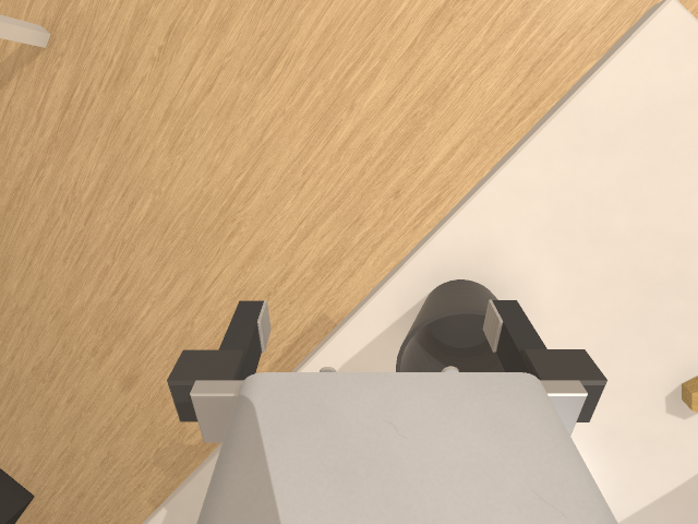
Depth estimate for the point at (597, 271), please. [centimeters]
30.0 cm

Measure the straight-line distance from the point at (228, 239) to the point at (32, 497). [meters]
1.679 m

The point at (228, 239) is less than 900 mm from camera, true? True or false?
false

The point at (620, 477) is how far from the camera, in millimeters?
347 mm

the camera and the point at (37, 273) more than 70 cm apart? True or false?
true

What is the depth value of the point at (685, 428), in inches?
12.7 in

